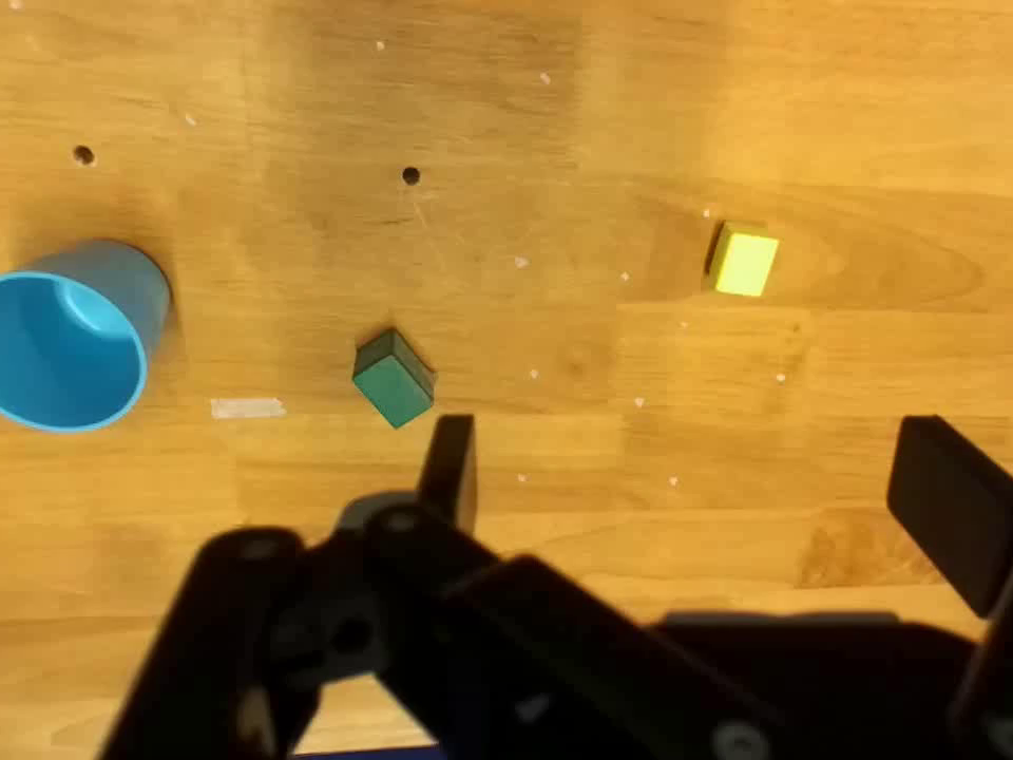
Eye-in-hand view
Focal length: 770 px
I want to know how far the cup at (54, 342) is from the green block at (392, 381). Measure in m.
Around 0.166 m.
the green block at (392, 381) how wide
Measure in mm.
About 52 mm, judging by the image.
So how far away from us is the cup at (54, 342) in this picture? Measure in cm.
About 38.7 cm from the camera.
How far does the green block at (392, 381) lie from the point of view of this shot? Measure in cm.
It's 42.0 cm away.
